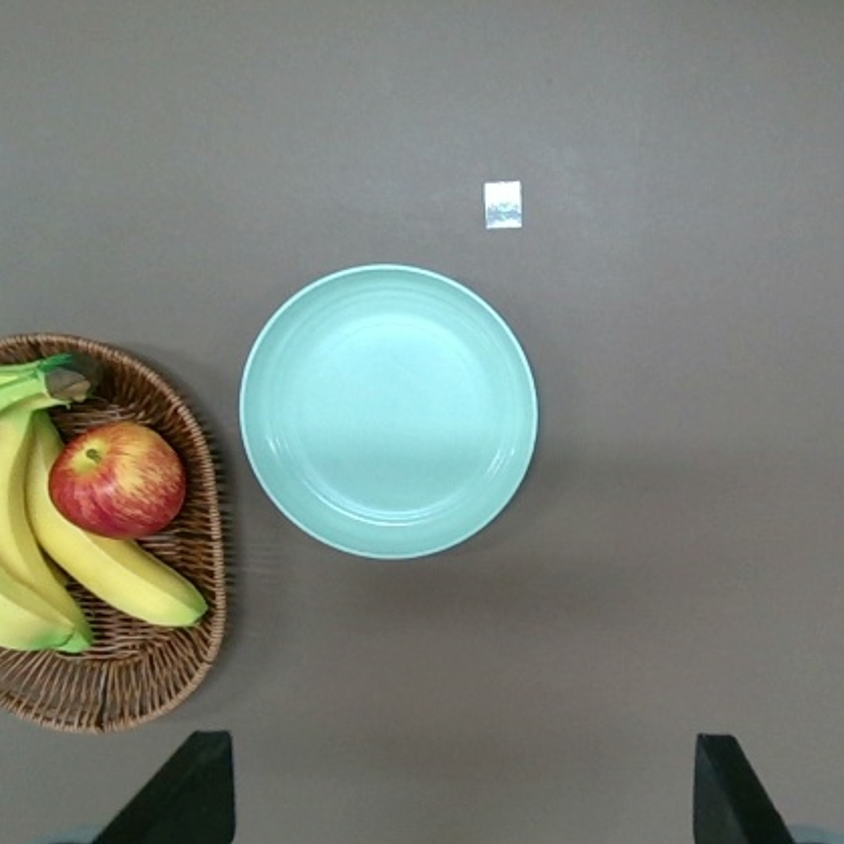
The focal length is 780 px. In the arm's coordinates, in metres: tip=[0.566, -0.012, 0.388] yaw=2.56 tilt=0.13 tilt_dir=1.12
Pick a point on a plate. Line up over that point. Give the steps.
Plate: at (385, 385)
Going straight down, the gripper lands at: (490, 425)
Error right in the image: about -0.071 m
Error up in the image: about 0.028 m
Image right, in the arm's axes = (cos(yaw), sin(yaw)) = (cos(2.56), sin(2.56)) = (-0.836, 0.549)
Image up, in the arm's axes = (-sin(yaw), cos(yaw)) = (-0.549, -0.836)
Move = error right * image right + error up * image up = -0.071 * (-0.836, 0.549) + 0.028 * (-0.549, -0.836) = (0.044, -0.062) m
Goal = tip + move = (0.566, -0.012) + (0.044, -0.062) = (0.610, -0.074) m
Length of the move = sqrt(0.044^2 + (-0.062)^2) = 0.076 m
Lined up to begin with (within 0.02 m)? 0.076 >= 0.02, so no
